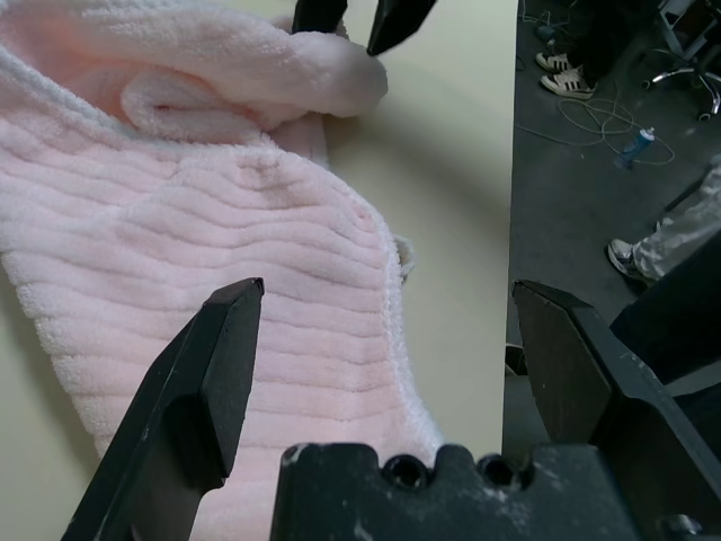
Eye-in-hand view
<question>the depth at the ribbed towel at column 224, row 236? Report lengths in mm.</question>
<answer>209mm</answer>
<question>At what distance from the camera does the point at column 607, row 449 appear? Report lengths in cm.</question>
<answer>8cm</answer>
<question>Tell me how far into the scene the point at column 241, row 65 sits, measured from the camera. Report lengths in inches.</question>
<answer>9in</answer>
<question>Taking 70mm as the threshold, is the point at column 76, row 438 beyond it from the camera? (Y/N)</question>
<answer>Y</answer>
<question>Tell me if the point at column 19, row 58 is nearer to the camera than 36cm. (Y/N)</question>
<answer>Y</answer>
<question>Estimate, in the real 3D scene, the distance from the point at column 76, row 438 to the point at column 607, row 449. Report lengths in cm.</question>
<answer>16cm</answer>
